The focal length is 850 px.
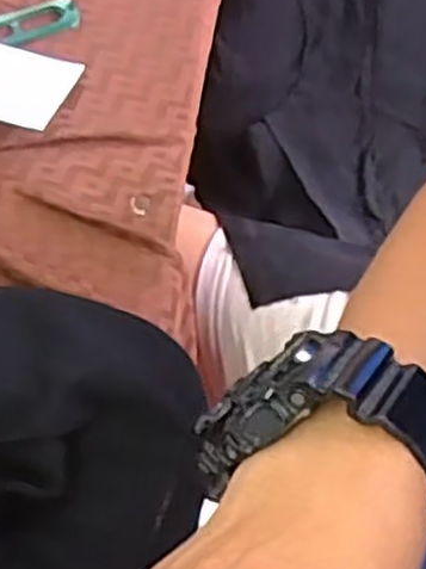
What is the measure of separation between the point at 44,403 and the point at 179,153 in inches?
6.90

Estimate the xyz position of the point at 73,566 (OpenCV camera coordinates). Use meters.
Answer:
(-0.065, 0.131, 0.381)

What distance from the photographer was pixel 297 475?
21.2 centimetres

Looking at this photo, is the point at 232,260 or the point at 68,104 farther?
the point at 232,260

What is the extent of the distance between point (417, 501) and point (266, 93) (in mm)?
529

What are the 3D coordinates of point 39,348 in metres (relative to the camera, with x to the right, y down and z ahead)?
(-0.090, 0.033, 0.430)

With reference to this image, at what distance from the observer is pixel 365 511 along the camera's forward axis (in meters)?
0.202

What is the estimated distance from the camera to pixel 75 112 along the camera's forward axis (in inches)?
20.02

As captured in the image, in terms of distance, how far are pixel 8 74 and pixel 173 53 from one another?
102mm

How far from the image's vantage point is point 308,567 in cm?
18.5

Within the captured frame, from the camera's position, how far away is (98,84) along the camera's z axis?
20.37 inches

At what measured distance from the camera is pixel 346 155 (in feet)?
2.149

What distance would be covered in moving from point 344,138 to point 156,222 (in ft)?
0.749

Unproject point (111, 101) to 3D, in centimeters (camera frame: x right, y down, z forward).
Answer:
(-6.2, -10.9, 51.5)

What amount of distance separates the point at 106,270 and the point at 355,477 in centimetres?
28.3

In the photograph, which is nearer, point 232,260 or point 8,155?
point 8,155

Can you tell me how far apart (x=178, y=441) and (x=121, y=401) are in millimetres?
37

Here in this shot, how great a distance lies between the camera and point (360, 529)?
0.198 m

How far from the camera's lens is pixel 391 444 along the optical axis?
8.53 inches

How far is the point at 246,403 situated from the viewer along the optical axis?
0.227 m
